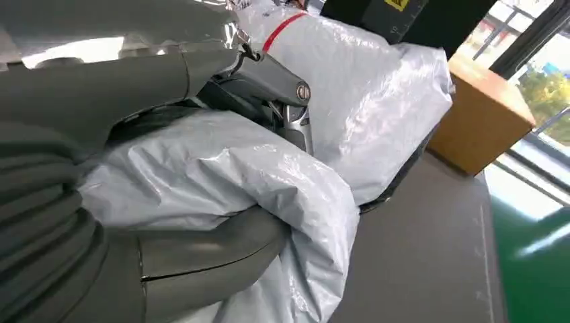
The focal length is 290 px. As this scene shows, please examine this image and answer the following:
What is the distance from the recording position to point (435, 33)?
0.278 m

